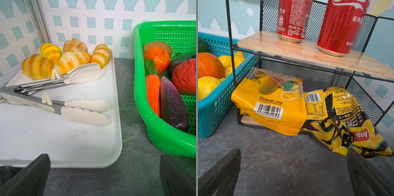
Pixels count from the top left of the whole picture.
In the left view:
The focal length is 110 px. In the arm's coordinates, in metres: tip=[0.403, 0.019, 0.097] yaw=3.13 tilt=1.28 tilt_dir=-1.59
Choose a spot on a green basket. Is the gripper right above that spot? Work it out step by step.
Green basket: at (166, 139)
Going straight down, the gripper lands at: (101, 186)
Error right in the image ≈ 0.061 m
Error up in the image ≈ 0.018 m
Image right, in the arm's axes = (cos(yaw), sin(yaw)) = (cos(3.13), sin(3.13)) = (-1.000, 0.012)
Image up, in the arm's axes = (-sin(yaw), cos(yaw)) = (-0.012, -1.000)
Move = error right × image right + error up × image up = 0.061 × (-1.000, 0.012) + 0.018 × (-0.012, -1.000) = (-0.061, -0.017) m
New position = tip + move = (0.403, 0.019) + (-0.061, -0.017) = (0.342, 0.002) m
Length of the move = √((-0.061)² + (-0.017)²) = 0.063 m
Lined up (within 0.02 m)? 0.063 ≥ 0.02, so no
